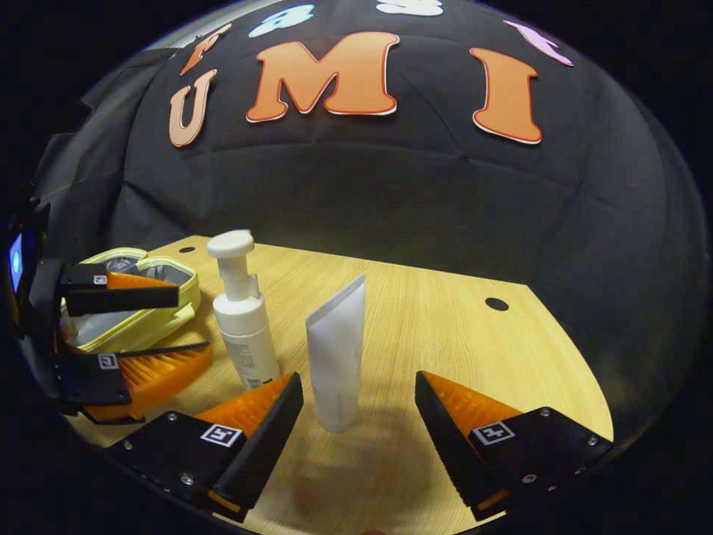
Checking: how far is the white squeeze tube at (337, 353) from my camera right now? The white squeeze tube at (337, 353) has a depth from the camera of 0.126 m.
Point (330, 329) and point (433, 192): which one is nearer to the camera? Point (330, 329) and point (433, 192) differ in depth, and the closer of them is point (330, 329).
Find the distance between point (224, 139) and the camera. The range from the camera to point (224, 139) is 0.460 m.
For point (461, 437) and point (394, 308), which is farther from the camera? Out of point (461, 437) and point (394, 308), the one further from the camera is point (394, 308).
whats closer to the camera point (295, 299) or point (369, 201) Comparing how far point (295, 299) and point (369, 201) are from the camera, the nearer is point (295, 299).
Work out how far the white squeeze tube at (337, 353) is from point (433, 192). The real-world distance between the white squeeze tube at (337, 353) and point (433, 192) is approximately 0.427 m.
